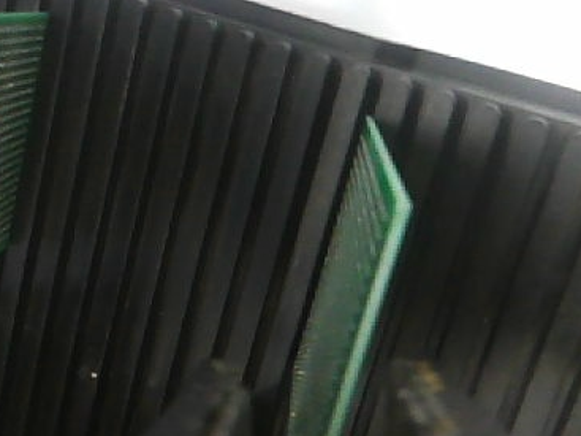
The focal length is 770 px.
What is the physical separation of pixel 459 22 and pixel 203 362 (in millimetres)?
103

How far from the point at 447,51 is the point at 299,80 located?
0.044m

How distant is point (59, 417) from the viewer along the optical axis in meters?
0.204

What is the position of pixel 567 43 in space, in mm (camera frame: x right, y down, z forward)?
(65, -41, 181)

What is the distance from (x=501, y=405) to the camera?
6.32 inches

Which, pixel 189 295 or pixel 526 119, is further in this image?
pixel 189 295

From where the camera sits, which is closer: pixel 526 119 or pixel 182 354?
pixel 526 119

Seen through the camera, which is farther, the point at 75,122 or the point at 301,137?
the point at 75,122

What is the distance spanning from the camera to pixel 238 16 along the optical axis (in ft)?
0.681

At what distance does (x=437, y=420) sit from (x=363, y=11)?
12.4 cm

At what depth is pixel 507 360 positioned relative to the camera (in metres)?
0.158

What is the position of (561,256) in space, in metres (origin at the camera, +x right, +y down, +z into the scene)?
(0.053, 0.007, 0.152)

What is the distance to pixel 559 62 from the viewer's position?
0.182m

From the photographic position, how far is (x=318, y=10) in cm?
20.3

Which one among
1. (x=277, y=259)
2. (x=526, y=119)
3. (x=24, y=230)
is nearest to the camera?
(x=526, y=119)

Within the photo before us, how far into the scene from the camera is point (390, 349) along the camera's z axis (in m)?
0.168

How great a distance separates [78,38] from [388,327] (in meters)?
0.101

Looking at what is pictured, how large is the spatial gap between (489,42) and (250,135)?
6.3 centimetres

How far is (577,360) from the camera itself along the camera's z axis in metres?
0.155

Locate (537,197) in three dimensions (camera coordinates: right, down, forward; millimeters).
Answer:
(49, -4, 154)

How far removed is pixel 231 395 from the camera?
10.8 centimetres

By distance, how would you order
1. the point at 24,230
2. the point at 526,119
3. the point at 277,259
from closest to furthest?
1. the point at 526,119
2. the point at 277,259
3. the point at 24,230
